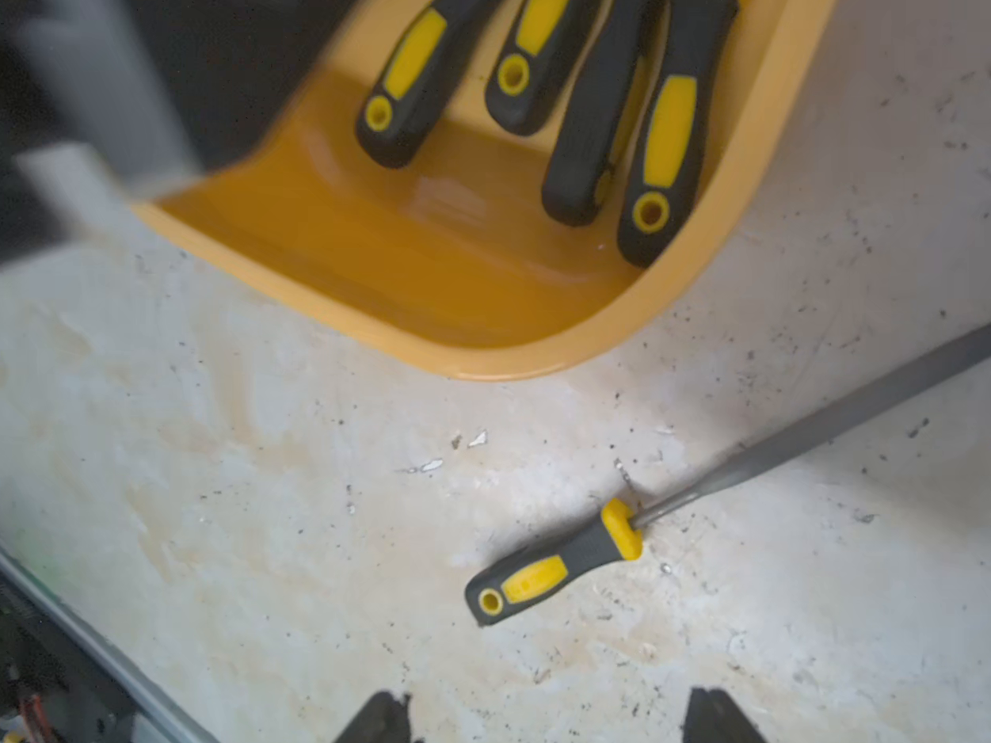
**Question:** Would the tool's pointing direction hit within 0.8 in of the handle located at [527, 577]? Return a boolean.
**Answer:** False

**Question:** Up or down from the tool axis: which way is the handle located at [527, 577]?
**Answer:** Down

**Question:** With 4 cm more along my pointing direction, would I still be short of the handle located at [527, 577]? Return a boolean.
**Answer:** True

